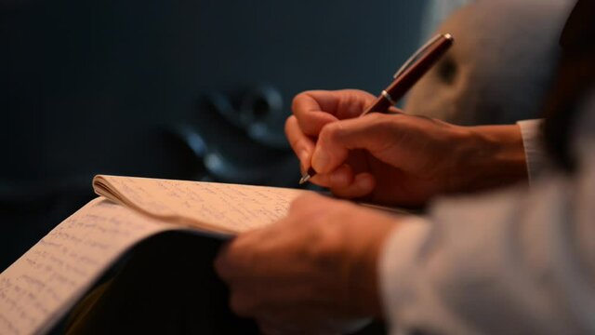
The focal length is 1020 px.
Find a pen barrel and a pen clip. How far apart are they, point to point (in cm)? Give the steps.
Pen barrel: at (417, 70), depth ≈ 63.6 cm
Pen clip: at (419, 53), depth ≈ 65.0 cm
Offset in the image plane ≈ 1.2 cm
Depth offset = 65.0 - 63.6 = 1.4 cm
Total distance = √(offset in the image plane² + depth offset²) = √(1.2² + 1.4²) = 1.8 cm
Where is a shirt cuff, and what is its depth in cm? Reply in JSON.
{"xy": [533, 147], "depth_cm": 62.6}
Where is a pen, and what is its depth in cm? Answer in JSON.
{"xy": [405, 78], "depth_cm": 63.6}
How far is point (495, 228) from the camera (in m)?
0.392
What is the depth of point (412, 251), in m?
0.404
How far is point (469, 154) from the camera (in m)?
0.619
